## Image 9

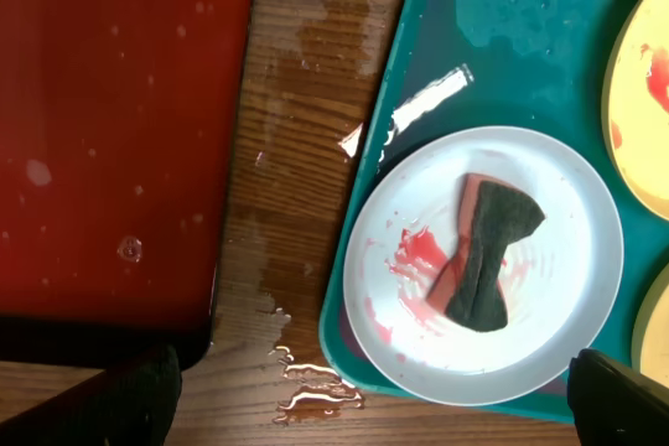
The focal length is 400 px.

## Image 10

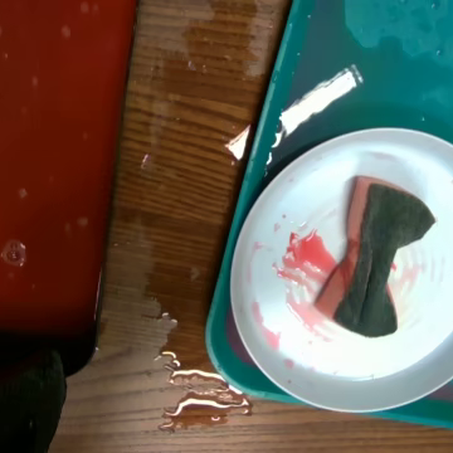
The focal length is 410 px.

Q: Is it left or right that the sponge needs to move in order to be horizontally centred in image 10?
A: Left
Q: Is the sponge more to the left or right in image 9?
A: Right
